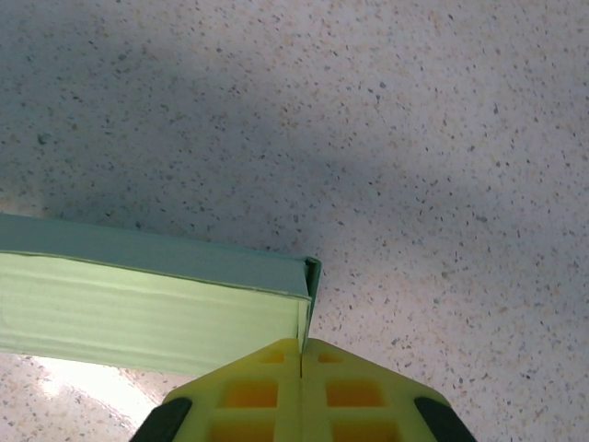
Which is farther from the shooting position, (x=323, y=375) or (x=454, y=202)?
(x=454, y=202)

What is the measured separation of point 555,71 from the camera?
244 mm

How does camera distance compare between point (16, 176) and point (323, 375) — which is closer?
point (323, 375)

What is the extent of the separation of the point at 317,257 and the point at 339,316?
39 mm

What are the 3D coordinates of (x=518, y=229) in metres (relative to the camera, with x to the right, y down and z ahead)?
(0.145, 0.003, 0.233)

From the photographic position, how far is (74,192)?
0.733 feet

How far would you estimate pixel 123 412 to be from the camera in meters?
0.213

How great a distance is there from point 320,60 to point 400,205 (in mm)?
109

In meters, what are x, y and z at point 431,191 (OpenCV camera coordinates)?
(0.088, -0.022, 0.233)

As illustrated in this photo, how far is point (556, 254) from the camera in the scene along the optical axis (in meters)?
0.233

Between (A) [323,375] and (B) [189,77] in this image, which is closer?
(A) [323,375]

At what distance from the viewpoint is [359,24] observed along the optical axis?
0.791 feet

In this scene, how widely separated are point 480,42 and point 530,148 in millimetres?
80

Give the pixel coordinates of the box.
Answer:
[148,308]

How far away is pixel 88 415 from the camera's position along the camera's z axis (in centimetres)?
21.2

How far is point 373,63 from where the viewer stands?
239 millimetres

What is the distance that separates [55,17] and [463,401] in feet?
1.176

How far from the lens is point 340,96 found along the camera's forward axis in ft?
0.775
